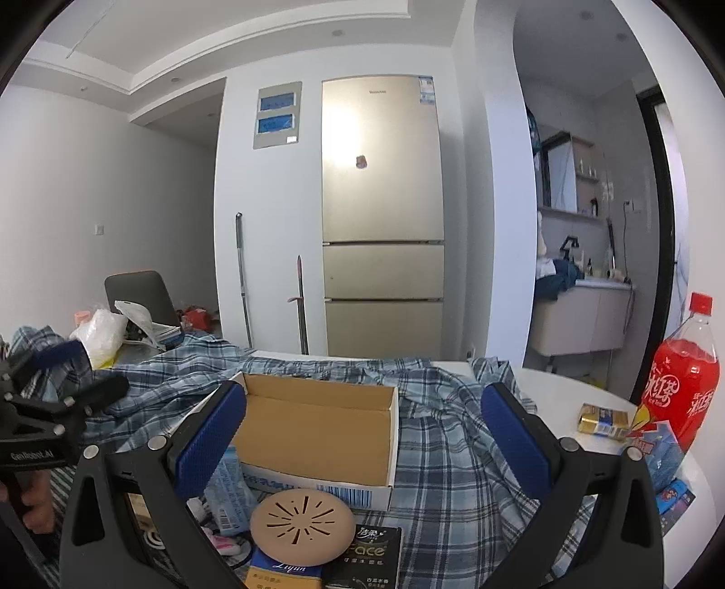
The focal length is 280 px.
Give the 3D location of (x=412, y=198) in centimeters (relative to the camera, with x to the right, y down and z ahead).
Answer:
(21.5, -44.0, 110.9)

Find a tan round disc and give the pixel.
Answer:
[302,526]

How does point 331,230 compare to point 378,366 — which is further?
point 331,230

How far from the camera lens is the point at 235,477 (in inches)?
7.05

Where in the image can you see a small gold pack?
[603,419]

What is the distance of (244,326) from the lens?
185.0 centimetres

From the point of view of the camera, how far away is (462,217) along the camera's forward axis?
5.210 feet

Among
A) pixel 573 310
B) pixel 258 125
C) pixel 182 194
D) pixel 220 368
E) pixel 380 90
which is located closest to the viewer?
pixel 220 368

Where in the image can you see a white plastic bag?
(102, 335)

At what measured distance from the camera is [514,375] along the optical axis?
1.481ft

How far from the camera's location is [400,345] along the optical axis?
123.1 centimetres

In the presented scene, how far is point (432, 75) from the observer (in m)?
1.38

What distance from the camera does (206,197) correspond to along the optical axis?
3.08 m

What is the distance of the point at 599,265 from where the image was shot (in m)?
1.47

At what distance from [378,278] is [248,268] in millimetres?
1023

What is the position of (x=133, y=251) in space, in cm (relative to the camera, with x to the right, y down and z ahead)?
(-225.9, -50.9, 204.1)

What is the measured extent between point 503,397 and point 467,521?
0.19 metres

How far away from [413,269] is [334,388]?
86.7cm

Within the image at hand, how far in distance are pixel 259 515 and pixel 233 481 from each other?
3.5 cm

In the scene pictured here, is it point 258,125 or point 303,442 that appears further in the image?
point 258,125

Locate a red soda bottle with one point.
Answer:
(684,385)
